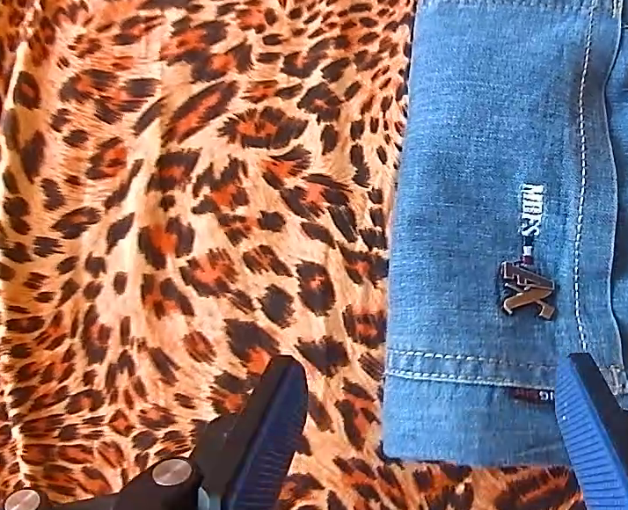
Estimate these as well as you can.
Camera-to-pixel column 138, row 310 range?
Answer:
0.208 m
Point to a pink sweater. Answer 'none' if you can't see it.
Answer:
none
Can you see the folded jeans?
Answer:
yes
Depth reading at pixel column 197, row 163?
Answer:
0.220 m
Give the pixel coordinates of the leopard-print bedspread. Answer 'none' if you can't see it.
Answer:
column 104, row 142
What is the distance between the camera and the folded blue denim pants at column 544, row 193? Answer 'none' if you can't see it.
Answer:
0.171 m
